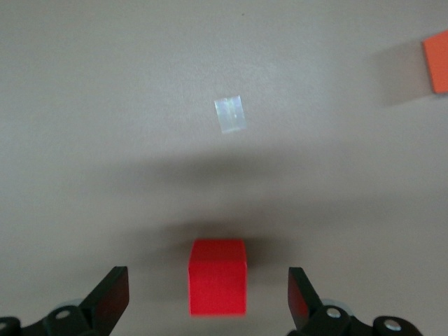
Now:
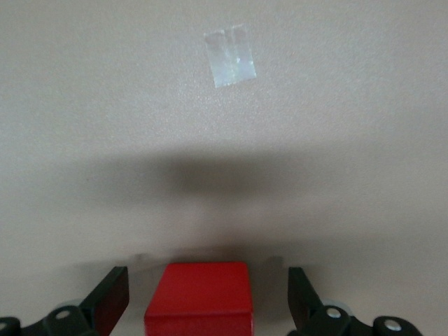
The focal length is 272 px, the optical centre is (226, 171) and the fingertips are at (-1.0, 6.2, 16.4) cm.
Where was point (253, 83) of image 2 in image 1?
[244, 131]
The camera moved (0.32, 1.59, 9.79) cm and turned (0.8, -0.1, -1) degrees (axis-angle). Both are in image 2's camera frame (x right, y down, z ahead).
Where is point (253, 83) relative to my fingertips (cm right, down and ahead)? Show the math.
Same point in image 1: (244, 131)
Lens distortion: small
Corrected for the turn = (244, 131) rotated by (-0.8, 0.1, 1) degrees = (245, 135)
Parallax in y = 135 - 83 = 52 px
Pixels from centre = 135 - 171 = -36 px
Depth = (focal length * move down - pixels from centre * move ahead) / parallax = (272 * 1.59 - (-36) * 9.79) / 52 = (432.48 - (-352.44)) / 52 = 784.92 / 52 = 15.1 cm
Right of the camera = (x - centre x) * depth / focal length = (253 - 226) * 15.1 / 272 = 1.5 cm
Down from the camera = (y - centre y) * depth / focal length = (83 - 171) * 15.1 / 272 = -4.9 cm
From the fingertips = (right, down, depth) - fingertips = (1.5, -4.9, 15.1) - (-1.0, 6.2, 16.4) = (2.5, -11.1, -1.3) cm
Would the fingertips close on that exact spot? no
